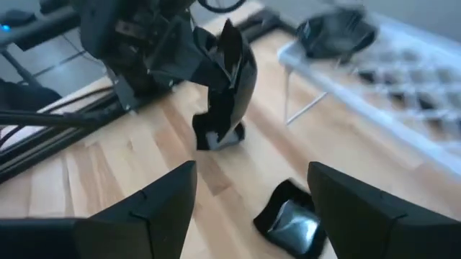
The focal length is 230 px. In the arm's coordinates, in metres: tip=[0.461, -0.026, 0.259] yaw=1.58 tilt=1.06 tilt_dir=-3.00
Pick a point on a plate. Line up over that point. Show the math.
Plate: at (292, 220)
Where the gripper would land: below the image
Error right in the image ≈ 0.020 m
Error up in the image ≈ 0.054 m
Image right, in the arm's axes = (cos(yaw), sin(yaw)) = (cos(1.58), sin(1.58)) = (-0.009, 1.000)
Image up, in the arm's axes = (-sin(yaw), cos(yaw)) = (-1.000, -0.009)
Move = error right × image right + error up × image up = 0.020 × (-0.009, 1.000) + 0.054 × (-1.000, -0.009) = (-0.054, 0.020) m
Goal = tip + move = (0.461, -0.026) + (-0.054, 0.020) = (0.407, -0.006) m
Distance to move = √((-0.054)² + 0.020²) = 0.058 m
Lined up already (within 0.02 m)? 0.058 ≥ 0.02, so no
